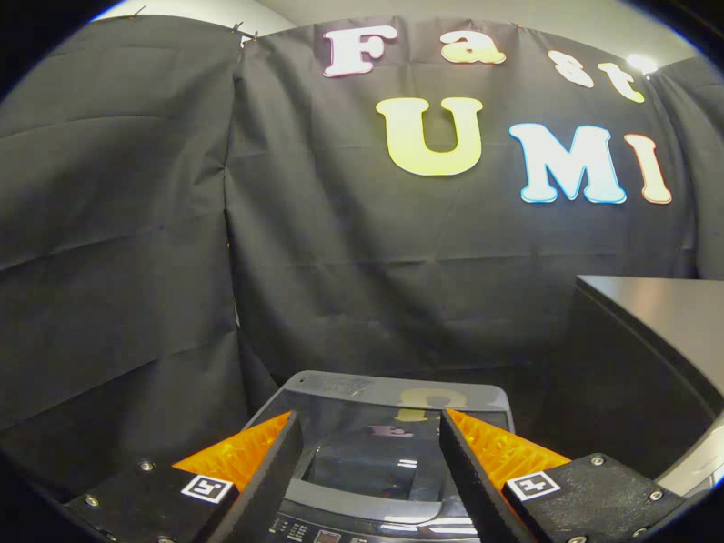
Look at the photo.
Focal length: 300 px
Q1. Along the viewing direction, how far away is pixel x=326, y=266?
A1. approximately 0.817m

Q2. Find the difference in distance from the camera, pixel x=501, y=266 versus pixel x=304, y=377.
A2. approximately 0.320m

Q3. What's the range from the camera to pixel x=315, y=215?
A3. approximately 0.801m

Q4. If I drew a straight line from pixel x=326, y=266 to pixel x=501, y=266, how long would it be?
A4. approximately 0.487m

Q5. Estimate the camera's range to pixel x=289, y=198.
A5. approximately 0.783m

